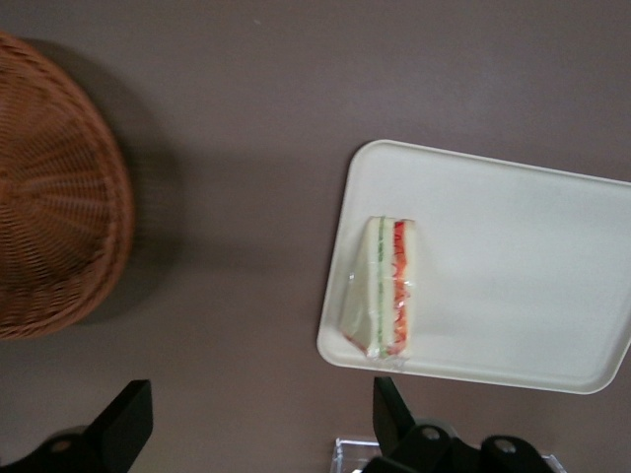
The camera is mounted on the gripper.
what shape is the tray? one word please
rectangular
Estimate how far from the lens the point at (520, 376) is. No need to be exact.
About 0.48 metres.
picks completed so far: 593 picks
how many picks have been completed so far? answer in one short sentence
593 picks have been completed so far.
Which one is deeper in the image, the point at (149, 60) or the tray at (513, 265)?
The tray at (513, 265).
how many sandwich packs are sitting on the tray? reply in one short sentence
there is one sandwich pack on the tray.
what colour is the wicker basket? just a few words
reddish brown
